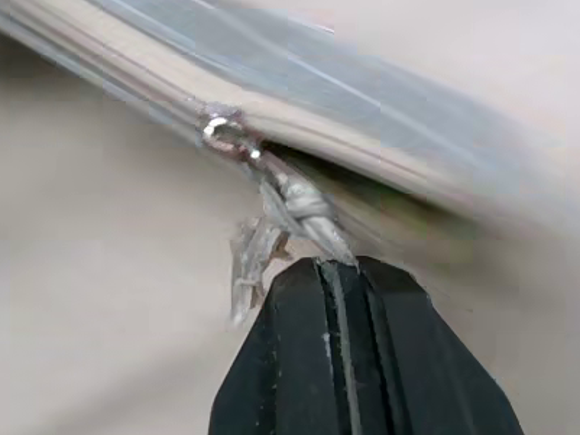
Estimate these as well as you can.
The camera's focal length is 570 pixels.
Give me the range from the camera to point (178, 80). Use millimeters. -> 95 mm
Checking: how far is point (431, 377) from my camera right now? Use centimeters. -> 6.3 cm
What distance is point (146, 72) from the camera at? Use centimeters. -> 9.6 cm
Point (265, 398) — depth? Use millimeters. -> 62 mm
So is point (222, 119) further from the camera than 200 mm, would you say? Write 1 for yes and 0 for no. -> 0
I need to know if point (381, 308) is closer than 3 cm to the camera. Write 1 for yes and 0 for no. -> 0
